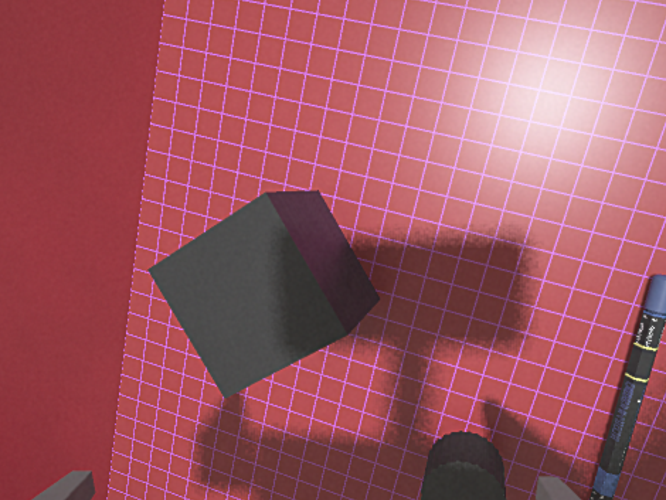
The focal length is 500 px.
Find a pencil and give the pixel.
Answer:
[632,393]

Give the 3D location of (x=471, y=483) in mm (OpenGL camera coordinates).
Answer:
(49, -82, -166)

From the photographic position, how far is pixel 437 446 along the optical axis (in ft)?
0.61

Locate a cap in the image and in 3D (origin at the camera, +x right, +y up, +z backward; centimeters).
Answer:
(464, 485), at (4.6, -8.3, -16.7)

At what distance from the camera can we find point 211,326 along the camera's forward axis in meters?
0.16

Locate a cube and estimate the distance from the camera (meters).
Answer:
[265,288], 0.151 meters

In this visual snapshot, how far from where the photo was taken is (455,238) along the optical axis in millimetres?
180

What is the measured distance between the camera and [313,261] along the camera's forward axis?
15.2 centimetres

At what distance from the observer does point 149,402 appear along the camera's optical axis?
0.23 metres

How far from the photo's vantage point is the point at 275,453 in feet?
0.70

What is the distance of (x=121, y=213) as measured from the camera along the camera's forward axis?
8.72 inches

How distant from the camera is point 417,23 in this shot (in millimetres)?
175

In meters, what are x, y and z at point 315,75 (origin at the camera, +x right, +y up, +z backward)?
(-0.006, 0.063, -0.188)

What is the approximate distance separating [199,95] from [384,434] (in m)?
0.15

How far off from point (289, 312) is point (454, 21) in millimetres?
112
